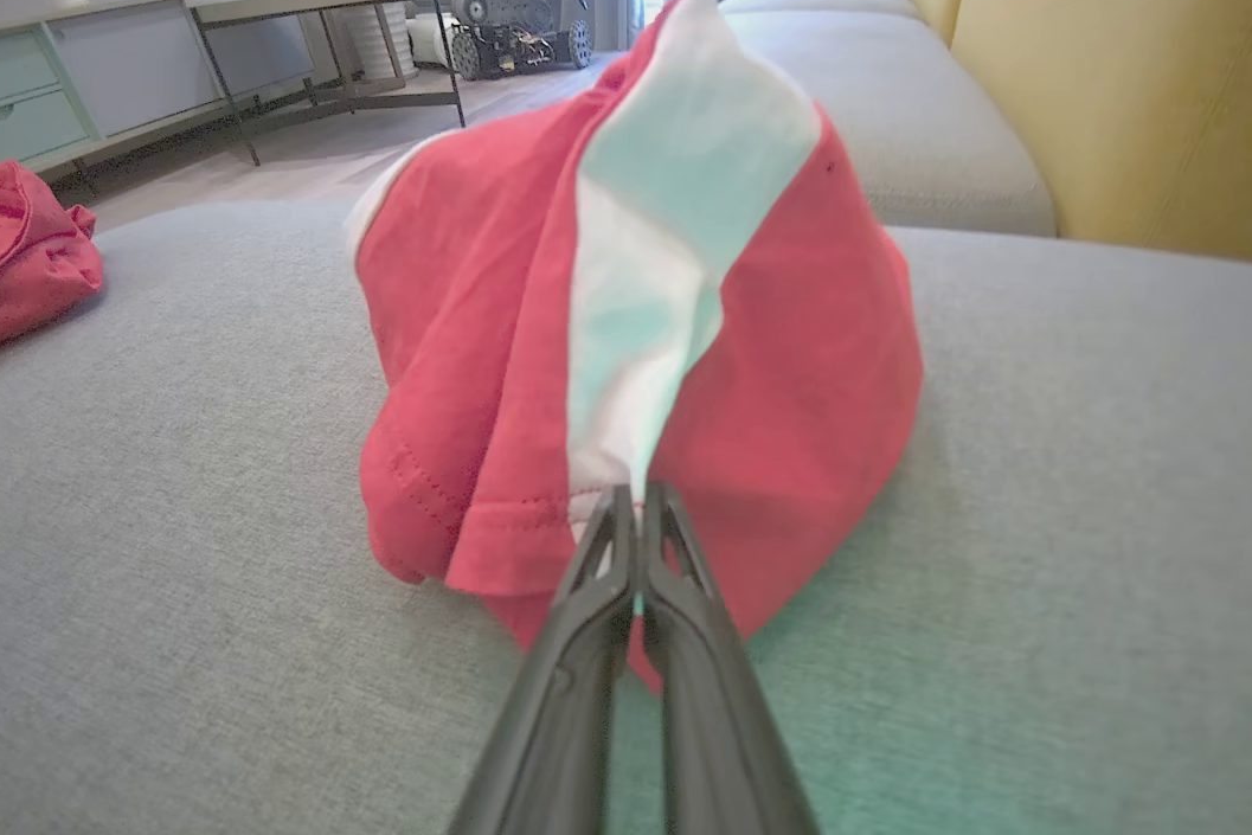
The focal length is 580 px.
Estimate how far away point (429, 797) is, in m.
0.12
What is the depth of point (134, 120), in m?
1.82
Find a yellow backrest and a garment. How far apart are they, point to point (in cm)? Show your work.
Yellow backrest: at (1190, 92), depth ≈ 36.9 cm
Garment: at (633, 270), depth ≈ 10.7 cm
Offset in the image plane ≈ 43.0 cm
Depth offset = 36.9 − 10.7 = 26.2 cm
Total distance = √(offset in the image plane² + depth offset²) = √(43.0² + 26.2²) = 50.4 cm
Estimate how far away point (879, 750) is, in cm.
11.9
